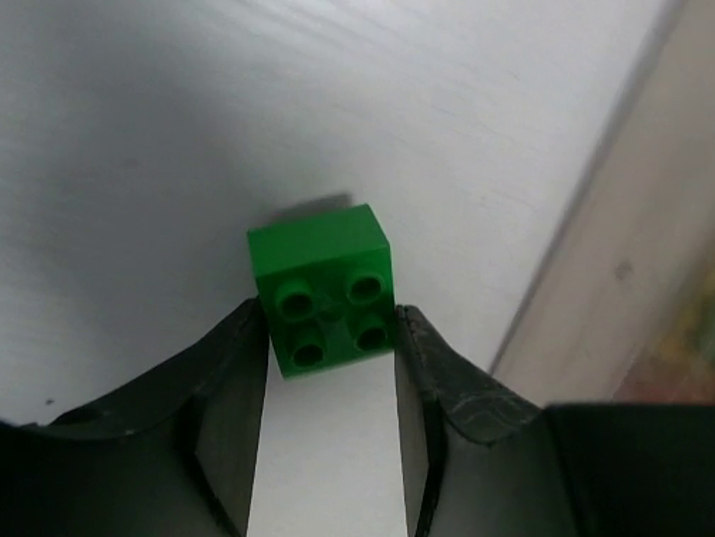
200 millimeters — is the spot at (x=166, y=236) closer than that to the camera? (Y/N)
Y

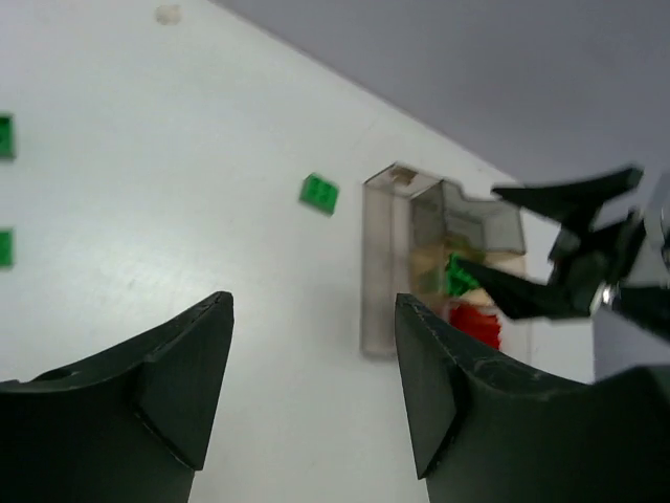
200 millimeters — is the spot at (x=490, y=318) closer than that to the camera? (Y/N)
N

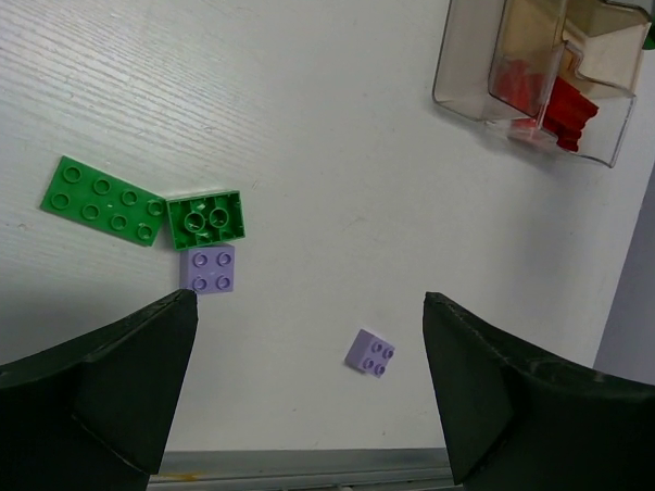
1000 millimeters — is the spot at (x=562, y=234) closer than that to the camera? (Y/N)
Y

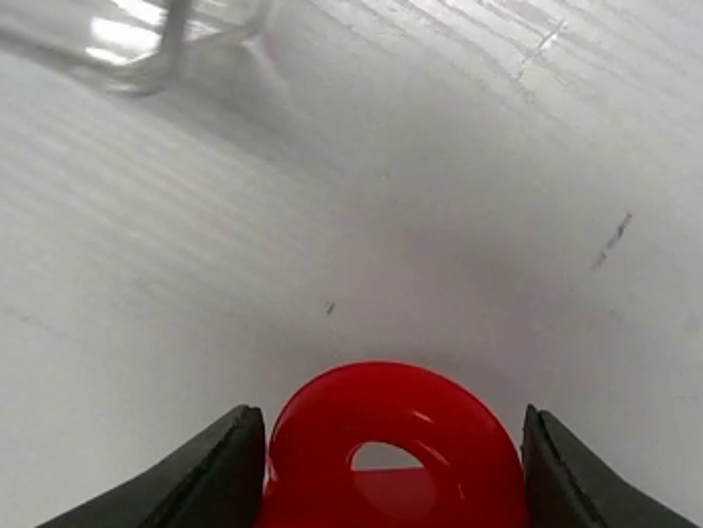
90 millimeters — is the spot at (x=541, y=43) closer than that to the camera? (Y/N)
N

